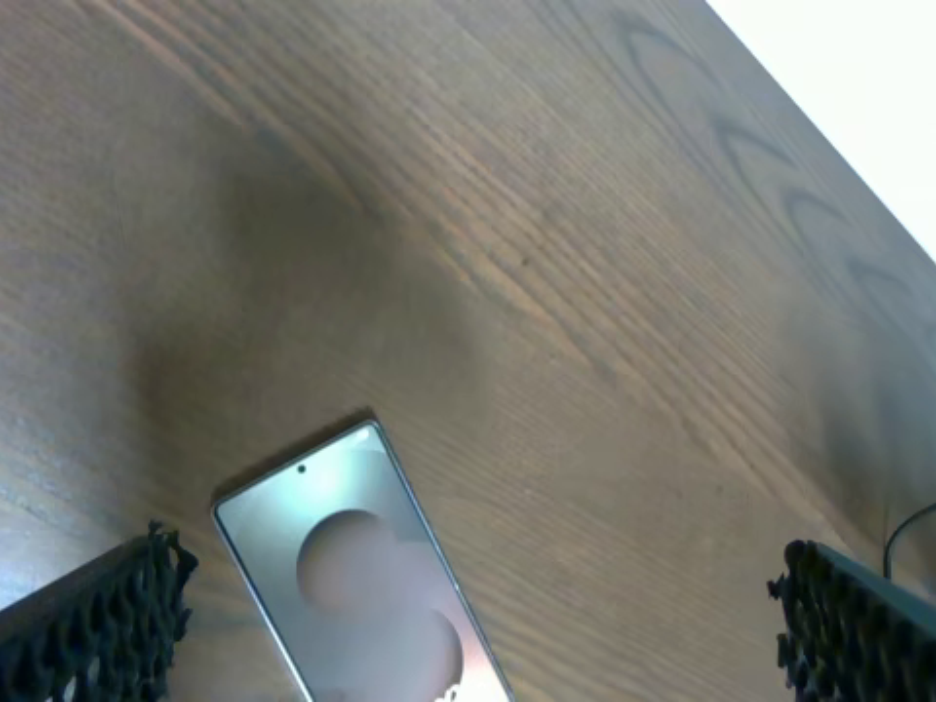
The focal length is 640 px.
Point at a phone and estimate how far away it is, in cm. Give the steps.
Pixel: (324, 529)
Edge pixels: (277, 640), (444, 556)
Apparent size = sqrt((444 - 277)^2 + (640 - 556)^2) = 187 px
True size: about 8.1 cm
Depth = focal length * true size / apparent size = 640 * 8.1 / 187 = 27.7 cm
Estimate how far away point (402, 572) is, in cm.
29.4
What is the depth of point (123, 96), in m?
0.264
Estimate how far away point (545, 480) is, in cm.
34.6
